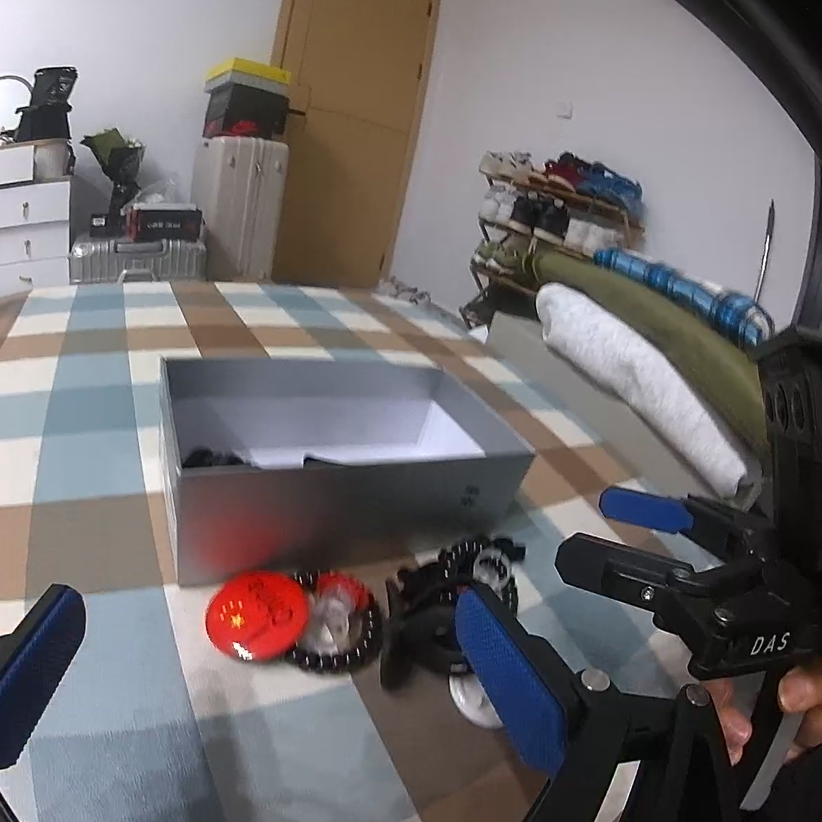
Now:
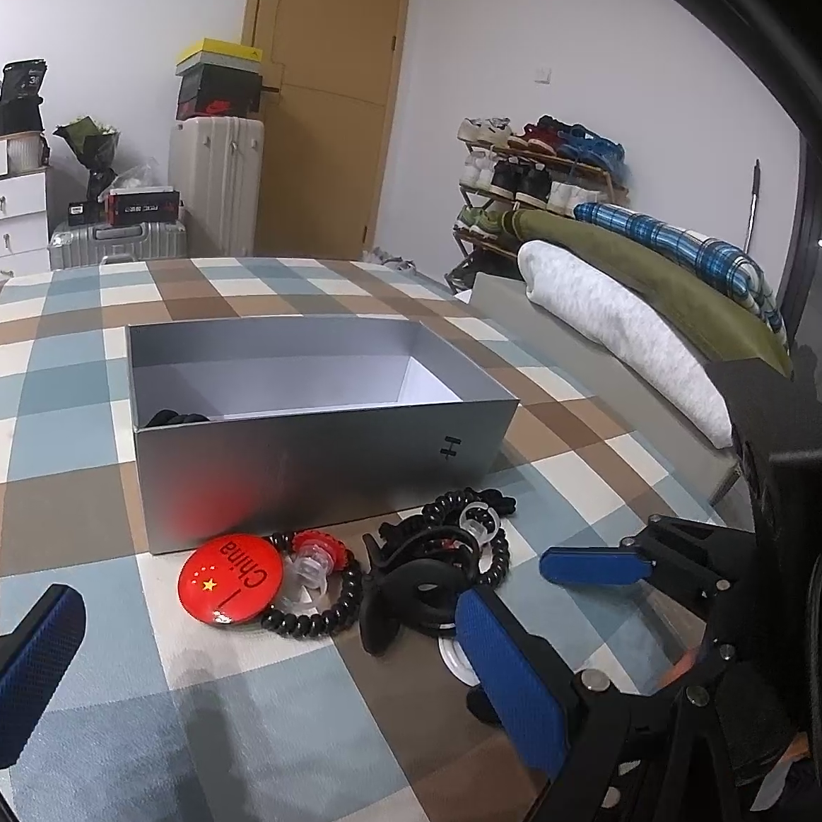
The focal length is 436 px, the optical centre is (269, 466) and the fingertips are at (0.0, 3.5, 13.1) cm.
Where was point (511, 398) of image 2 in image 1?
[528, 451]
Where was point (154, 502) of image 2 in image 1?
[186, 538]
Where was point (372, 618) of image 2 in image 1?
[389, 658]
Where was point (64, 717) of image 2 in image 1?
[90, 741]
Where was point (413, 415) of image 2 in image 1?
[437, 469]
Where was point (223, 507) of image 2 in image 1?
[252, 546]
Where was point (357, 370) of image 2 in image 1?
[380, 413]
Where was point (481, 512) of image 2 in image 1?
[494, 560]
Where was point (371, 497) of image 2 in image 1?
[390, 540]
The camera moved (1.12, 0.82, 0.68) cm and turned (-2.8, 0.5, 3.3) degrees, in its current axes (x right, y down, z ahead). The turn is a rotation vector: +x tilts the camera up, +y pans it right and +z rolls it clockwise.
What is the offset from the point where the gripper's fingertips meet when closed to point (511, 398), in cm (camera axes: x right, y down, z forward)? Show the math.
In image 1: (528, 451)
Lens distortion: too large to triangulate
Estimated depth ≈ 18.7 cm
Right of the camera ≈ 11.8 cm
Down from the camera ≈ -3.3 cm
Offset = (right, down, depth) - fingertips = (11.8, -3.3, 18.7) - (0.0, 3.5, 13.1) = (11.8, -6.8, 5.6) cm
Would the fingertips close on that exact spot? no
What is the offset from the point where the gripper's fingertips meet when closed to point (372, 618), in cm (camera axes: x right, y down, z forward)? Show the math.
In image 1: (389, 658)
Lens distortion: too large to triangulate
Estimated depth ≈ 14.2 cm
Right of the camera ≈ 3.6 cm
Down from the camera ≈ 5.3 cm
Offset = (right, down, depth) - fingertips = (3.6, 5.3, 14.2) - (0.0, 3.5, 13.1) = (3.6, 1.8, 1.1) cm
Would the fingertips close on that exact spot? no
